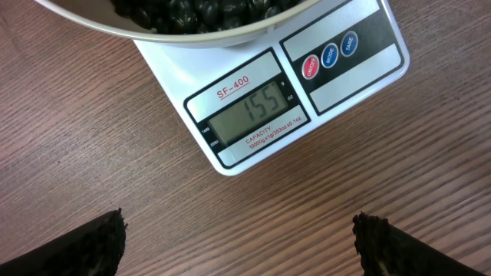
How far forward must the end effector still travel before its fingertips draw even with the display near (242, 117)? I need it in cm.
8.4 centimetres
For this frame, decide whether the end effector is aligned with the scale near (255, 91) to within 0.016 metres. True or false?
False
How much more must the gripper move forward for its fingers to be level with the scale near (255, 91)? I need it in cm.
8.9 centimetres
